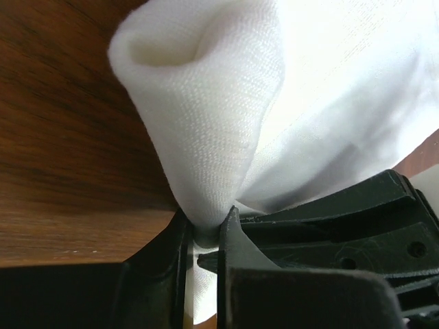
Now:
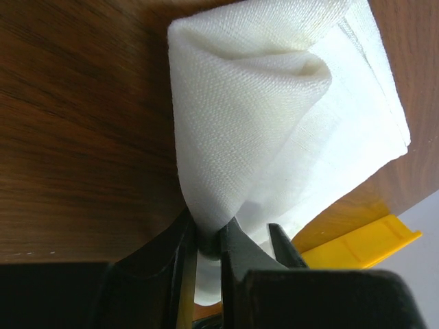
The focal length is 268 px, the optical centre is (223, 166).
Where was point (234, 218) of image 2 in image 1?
moved
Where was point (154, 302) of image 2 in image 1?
on the gripper
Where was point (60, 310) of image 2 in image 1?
on the gripper
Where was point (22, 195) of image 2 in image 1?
[81, 190]
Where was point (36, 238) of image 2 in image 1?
[83, 235]
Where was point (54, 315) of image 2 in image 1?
on the gripper
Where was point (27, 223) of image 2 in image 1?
[79, 219]
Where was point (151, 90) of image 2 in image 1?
moved
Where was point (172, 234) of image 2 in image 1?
on the gripper
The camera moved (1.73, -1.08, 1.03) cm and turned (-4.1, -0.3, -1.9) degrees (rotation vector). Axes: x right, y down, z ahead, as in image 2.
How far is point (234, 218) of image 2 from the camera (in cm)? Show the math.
Match in image 1: it moved, so can't triangulate
Depth ≈ 12.2 cm
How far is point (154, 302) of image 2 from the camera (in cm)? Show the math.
Match in image 1: it moves with the camera, so can't triangulate
Depth ≈ 5.0 cm
